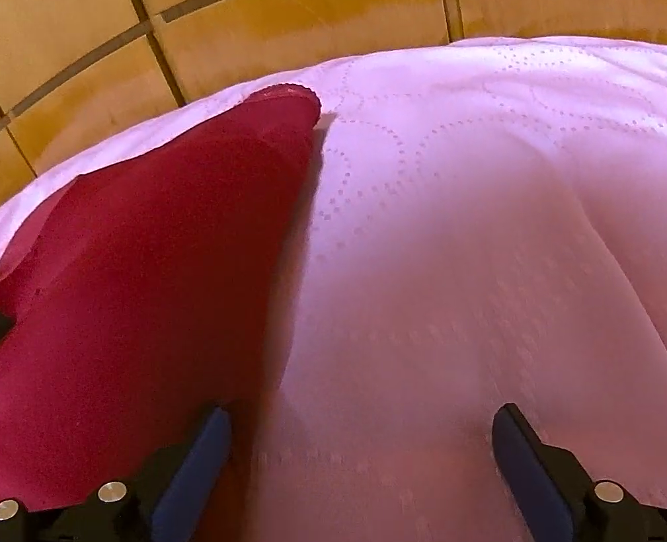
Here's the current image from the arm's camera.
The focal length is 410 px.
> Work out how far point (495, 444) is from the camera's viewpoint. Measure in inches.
4.0 in
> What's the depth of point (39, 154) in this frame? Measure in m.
0.591 m
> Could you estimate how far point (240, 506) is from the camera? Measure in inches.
4.4 in
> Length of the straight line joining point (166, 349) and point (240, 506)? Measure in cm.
5.6 cm
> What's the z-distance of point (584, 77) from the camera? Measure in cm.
25.9 cm
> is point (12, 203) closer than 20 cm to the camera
no
